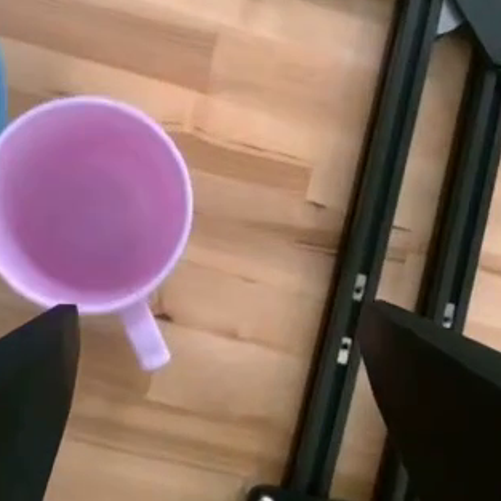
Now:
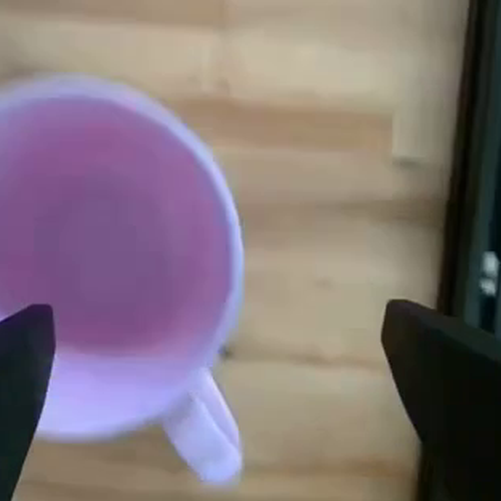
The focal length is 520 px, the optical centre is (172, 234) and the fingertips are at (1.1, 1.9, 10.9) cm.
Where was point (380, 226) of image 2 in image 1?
[293, 246]
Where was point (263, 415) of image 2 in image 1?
[187, 369]
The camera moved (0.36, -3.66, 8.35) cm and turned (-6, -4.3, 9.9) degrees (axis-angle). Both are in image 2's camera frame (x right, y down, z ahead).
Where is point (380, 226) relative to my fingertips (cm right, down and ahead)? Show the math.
Same point in image 1: (293, 246)
Lens distortion: small
Without the rotation = (293, 246) rotated by (6, 4.3, -9.9) degrees = (331, 166)
Shift in y = 166 - 226 = -60 px
Pixels from centre = 166 - 234 = -68 px
Depth = (focal length * move down - pixels from centre * move ahead) / shift = (520 * (-3.66) - (-68) * 8.35) / (-60) = (-1903.2 - (-567.8)) / (-60) = -1335.4 / (-60) = 22.3 cm
Right of the camera = (x - centre x) * depth / focal length = (380 - 172) * 22.3 / 520 = 8.9 cm
Down from the camera = (y - centre y) * depth / focal length = (226 - 234) * 22.3 / 520 = -0.3 cm
From the fingertips = (right, down, depth) - fingertips = (8.9, -0.3, 22.3) - (1.1, 1.9, 10.9) = (7.8, -2.2, 11.4) cm
Is that point where the fingertips would close? no
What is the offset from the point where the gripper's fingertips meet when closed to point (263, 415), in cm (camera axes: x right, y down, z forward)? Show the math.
Same point in image 1: (187, 369)
Lens distortion: small
Without the rotation = (187, 369) rotated by (6, 4.3, -9.9) degrees = (243, 305)
Shift in y = 305 - 415 = -110 px
Pixels from centre = 305 - 234 = 71 px
Depth = (focal length * move down - pixels from centre * move ahead) / shift = (520 * (-3.66) - 71 * 8.35) / (-110) = (-1903.2 - 592.85) / (-110) = -2496.05 / (-110) = 22.7 cm
Right of the camera = (x - centre x) * depth / focal length = (263 - 172) * 22.7 / 520 = 4.0 cm
Down from the camera = (y - centre y) * depth / focal length = (415 - 234) * 22.7 / 520 = 7.9 cm
From the fingertips = (right, down, depth) - fingertips = (4.0, 7.9, 22.7) - (1.1, 1.9, 10.9) = (2.9, 6.0, 11.8) cm
Is that point where the fingertips would close? no
